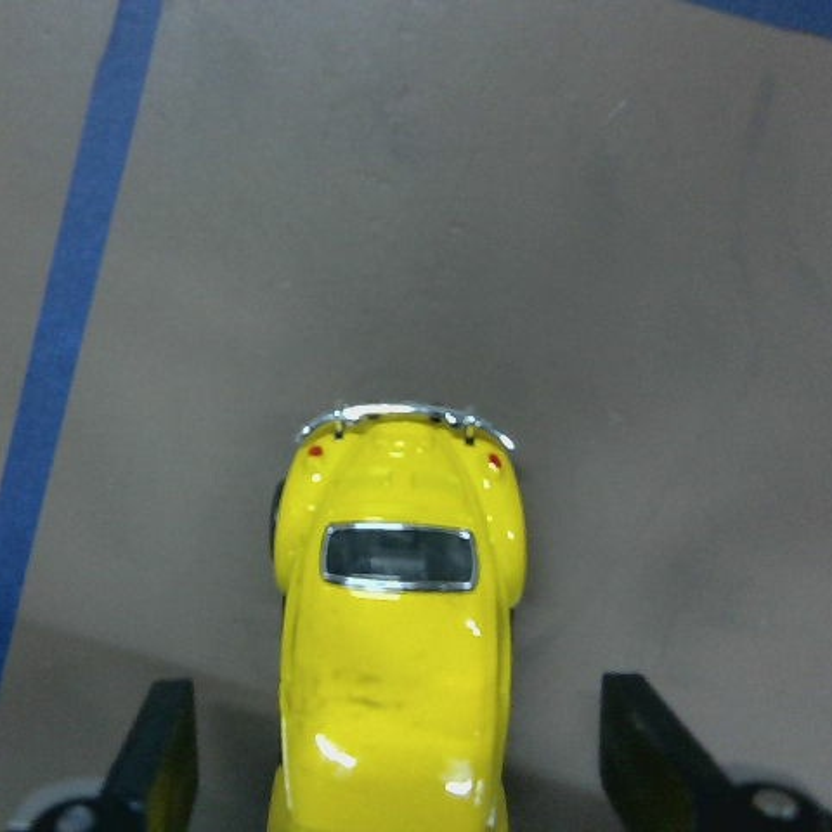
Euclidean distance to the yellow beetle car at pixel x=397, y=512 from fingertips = 4.7 cm
